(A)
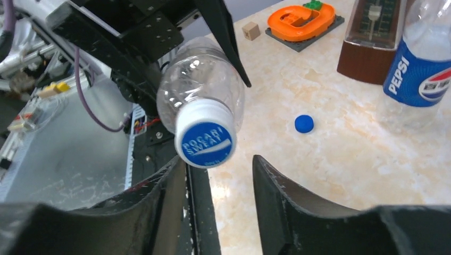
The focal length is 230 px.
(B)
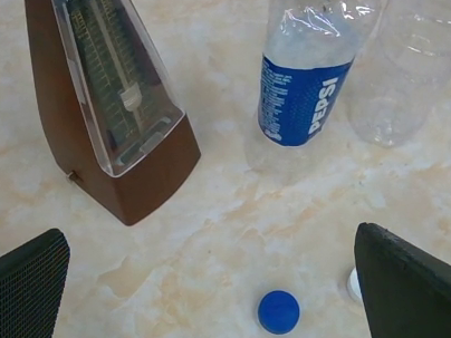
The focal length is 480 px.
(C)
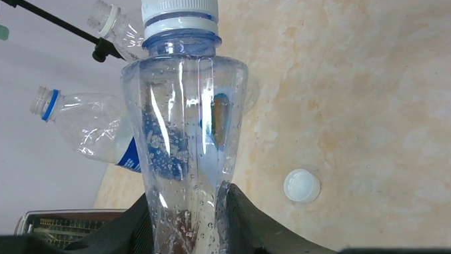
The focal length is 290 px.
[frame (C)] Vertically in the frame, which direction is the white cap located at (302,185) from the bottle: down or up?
Down.
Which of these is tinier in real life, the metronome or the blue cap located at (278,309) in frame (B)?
The blue cap.
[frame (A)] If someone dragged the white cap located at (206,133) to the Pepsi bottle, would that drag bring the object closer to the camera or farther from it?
Farther.
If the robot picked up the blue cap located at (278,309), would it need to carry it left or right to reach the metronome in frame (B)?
Left.
